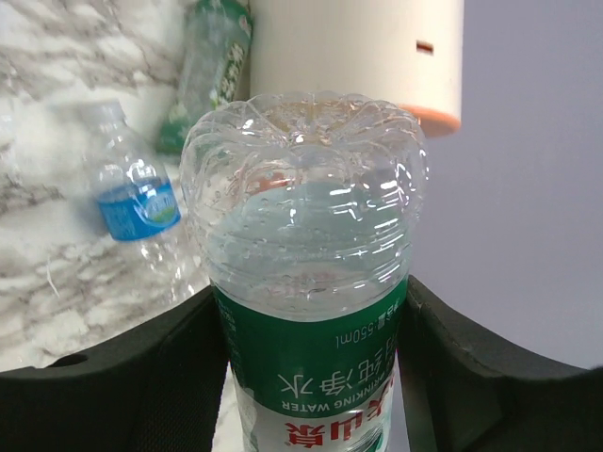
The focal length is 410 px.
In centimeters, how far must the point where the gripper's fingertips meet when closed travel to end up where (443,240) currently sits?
67.0

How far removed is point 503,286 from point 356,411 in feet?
2.253

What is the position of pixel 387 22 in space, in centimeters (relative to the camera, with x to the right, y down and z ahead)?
(7.8, -18.3, 36.2)

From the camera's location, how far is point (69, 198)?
37.5 cm

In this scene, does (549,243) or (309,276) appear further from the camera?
(549,243)

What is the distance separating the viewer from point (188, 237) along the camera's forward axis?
47.8 centimetres

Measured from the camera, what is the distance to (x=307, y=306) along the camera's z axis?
98 mm

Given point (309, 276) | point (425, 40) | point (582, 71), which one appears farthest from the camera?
point (582, 71)

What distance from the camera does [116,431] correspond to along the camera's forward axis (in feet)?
0.209

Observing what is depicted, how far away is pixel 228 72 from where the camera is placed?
16.70 inches

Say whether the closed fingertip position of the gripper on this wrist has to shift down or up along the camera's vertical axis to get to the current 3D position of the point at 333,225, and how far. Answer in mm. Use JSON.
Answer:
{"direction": "up", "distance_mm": 21}

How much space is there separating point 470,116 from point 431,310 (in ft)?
2.300

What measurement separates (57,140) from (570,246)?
71.4cm

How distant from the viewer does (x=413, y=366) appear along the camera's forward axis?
0.347ft

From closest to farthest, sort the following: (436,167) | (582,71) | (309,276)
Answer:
1. (309,276)
2. (582,71)
3. (436,167)

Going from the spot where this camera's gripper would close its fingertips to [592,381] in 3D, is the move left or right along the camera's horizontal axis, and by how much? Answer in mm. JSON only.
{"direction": "right", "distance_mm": 24}

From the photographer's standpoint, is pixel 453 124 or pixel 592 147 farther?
pixel 592 147

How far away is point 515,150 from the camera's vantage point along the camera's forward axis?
67.1 cm

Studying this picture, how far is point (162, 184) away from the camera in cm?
38.4

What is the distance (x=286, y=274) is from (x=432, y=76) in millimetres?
344

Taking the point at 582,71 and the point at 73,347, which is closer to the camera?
the point at 73,347

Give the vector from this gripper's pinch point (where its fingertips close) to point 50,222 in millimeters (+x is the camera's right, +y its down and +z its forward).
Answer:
(-218, -23, 215)

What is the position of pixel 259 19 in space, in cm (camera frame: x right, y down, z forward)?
(-4.3, -21.6, 43.3)

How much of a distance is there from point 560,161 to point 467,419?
707mm

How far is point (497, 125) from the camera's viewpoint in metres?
0.685

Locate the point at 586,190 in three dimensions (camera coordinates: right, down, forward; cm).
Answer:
(45.7, -5.7, 61.5)
